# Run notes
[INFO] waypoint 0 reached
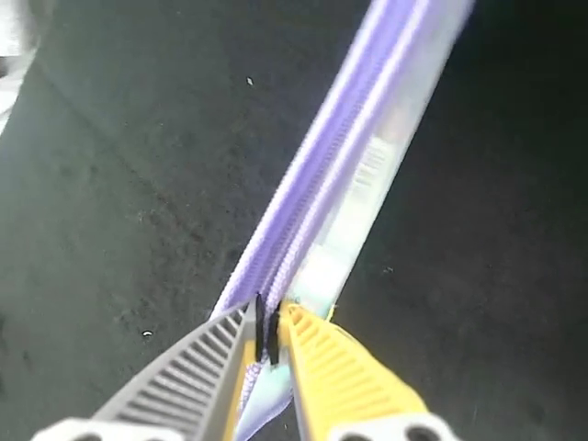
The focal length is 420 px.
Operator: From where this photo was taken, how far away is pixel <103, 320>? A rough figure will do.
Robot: 38 cm.
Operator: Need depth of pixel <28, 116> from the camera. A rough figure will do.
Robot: 42 cm.
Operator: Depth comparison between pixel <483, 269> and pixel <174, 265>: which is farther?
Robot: Pixel <174, 265>.
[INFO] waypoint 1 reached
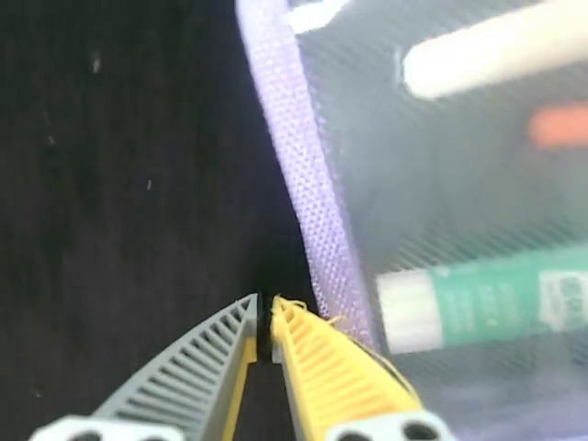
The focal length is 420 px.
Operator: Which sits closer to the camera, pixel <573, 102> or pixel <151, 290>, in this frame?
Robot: Pixel <573, 102>.
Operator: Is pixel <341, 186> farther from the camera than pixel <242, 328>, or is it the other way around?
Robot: Pixel <341, 186>.
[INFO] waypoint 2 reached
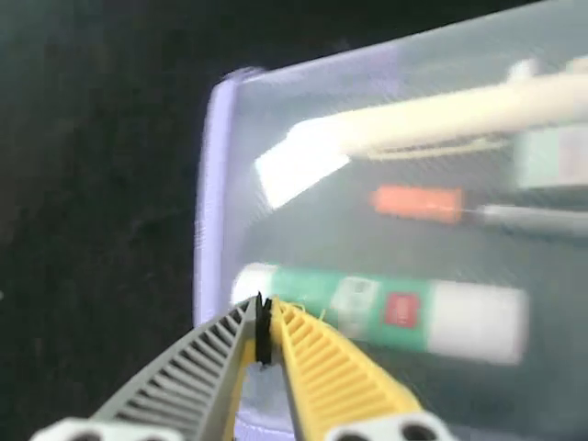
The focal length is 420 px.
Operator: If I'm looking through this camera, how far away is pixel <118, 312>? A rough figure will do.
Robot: 19 cm.
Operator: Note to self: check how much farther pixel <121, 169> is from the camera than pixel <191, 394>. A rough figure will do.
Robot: 11 cm.
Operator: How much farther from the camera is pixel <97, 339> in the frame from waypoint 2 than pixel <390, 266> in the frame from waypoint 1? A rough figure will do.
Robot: 6 cm.
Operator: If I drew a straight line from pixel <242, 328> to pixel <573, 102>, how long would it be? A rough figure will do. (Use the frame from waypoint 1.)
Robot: 11 cm.
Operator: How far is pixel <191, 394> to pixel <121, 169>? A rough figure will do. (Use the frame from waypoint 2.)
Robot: 14 cm.
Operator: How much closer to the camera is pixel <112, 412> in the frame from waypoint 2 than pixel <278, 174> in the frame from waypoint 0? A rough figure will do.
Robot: 21 cm.
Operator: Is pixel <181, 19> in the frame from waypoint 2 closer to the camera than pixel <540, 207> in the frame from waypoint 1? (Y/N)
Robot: N.
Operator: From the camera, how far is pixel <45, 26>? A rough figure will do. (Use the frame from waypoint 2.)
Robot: 24 cm.
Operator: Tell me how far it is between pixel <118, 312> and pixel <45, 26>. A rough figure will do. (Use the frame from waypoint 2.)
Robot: 17 cm.
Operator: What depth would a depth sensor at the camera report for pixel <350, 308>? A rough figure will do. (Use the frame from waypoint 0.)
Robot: 27 cm.
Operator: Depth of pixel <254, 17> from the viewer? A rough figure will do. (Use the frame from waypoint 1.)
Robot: 12 cm.
